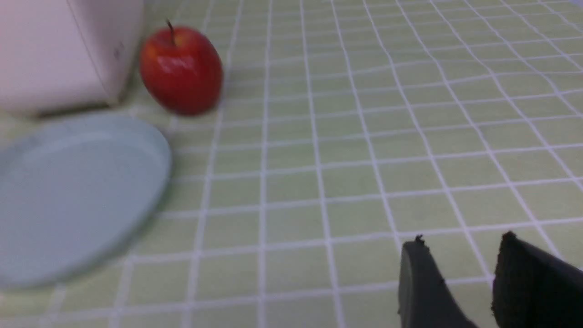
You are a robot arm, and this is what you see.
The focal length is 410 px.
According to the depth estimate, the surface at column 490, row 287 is twenty-four centimetres from the camera.
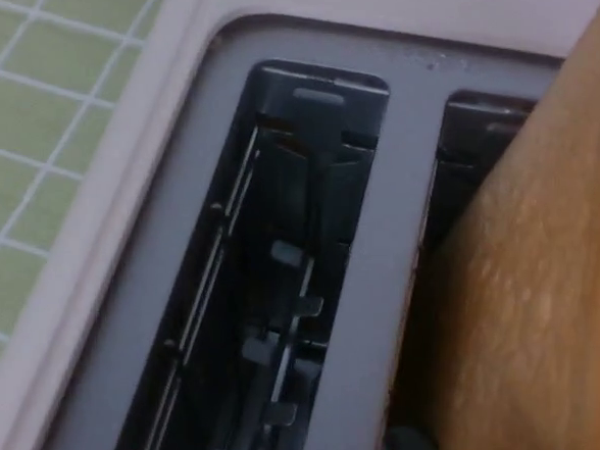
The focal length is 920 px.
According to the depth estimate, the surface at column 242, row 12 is twenty-one centimetres from the camera.
